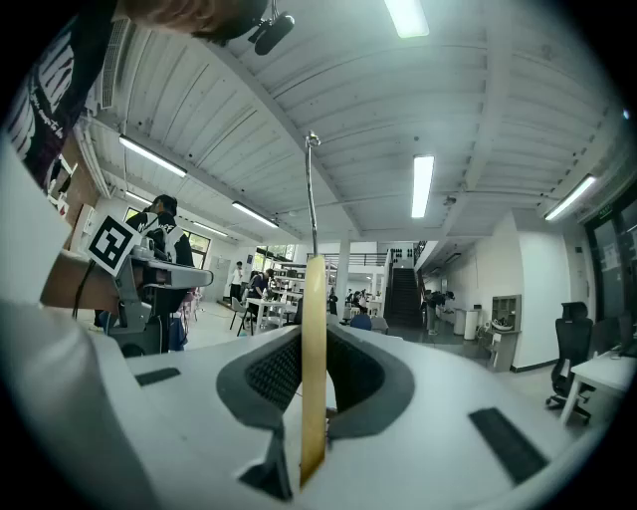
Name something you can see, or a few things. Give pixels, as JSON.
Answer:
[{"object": "hanger", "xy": [314, 340]}]

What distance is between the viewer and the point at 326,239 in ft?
13.682

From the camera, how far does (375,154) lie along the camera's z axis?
5.122 feet

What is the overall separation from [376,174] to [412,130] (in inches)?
30.53

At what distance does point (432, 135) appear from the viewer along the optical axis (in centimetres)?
110.1

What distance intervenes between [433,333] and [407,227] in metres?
2.741

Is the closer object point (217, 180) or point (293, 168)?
point (293, 168)

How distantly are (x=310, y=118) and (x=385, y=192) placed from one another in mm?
1576

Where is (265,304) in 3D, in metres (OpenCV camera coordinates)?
(-1.141, 1.107, 3.005)

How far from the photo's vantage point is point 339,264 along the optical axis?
3.768 metres

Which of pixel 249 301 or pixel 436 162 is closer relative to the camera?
pixel 436 162

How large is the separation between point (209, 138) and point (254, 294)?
3.315 metres

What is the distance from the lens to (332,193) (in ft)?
7.175

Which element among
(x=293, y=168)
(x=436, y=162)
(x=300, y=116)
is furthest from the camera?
(x=293, y=168)

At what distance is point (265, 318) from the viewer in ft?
12.332

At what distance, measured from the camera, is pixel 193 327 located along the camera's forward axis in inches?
91.31

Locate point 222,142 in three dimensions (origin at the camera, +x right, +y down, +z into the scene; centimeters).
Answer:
(-127.5, -145.0, 152.2)

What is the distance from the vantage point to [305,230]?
4304 mm
